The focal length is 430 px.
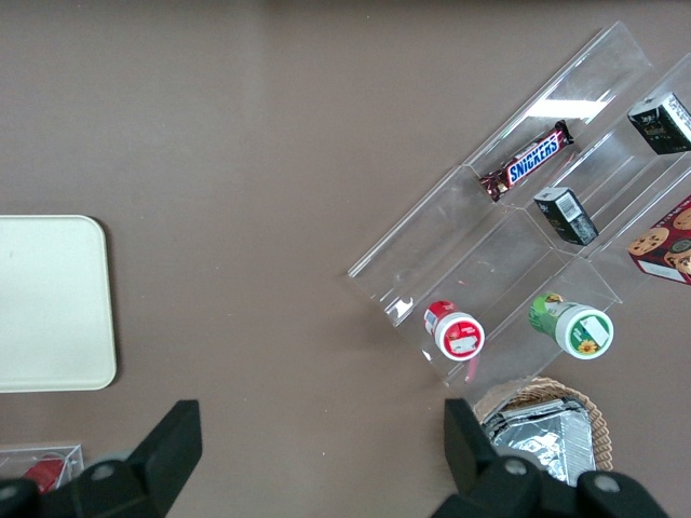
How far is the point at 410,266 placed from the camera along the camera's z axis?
629mm

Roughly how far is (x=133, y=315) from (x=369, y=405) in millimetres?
374

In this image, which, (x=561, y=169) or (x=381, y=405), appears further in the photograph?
(x=381, y=405)

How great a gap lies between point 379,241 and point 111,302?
0.40 m

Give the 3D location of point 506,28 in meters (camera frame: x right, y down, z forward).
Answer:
(0.212, -0.312, 0.591)

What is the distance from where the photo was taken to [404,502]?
27.10 inches

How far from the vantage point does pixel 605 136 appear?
1.972ft

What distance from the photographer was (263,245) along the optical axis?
61.7cm

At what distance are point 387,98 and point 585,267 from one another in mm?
341

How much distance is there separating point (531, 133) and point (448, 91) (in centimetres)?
13.1

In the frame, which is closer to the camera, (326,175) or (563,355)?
(326,175)

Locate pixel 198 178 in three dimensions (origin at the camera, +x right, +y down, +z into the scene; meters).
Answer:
(-0.215, -0.108, 0.600)

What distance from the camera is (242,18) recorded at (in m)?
0.57

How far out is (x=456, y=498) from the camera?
0.09 meters

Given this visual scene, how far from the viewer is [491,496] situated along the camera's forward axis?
90 millimetres

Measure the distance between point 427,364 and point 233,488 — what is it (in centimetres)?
35.7

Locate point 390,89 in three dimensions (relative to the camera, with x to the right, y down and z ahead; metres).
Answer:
(0.053, -0.232, 0.596)

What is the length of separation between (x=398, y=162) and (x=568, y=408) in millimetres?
417

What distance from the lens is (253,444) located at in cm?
66.2

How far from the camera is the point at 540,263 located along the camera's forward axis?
0.64 metres
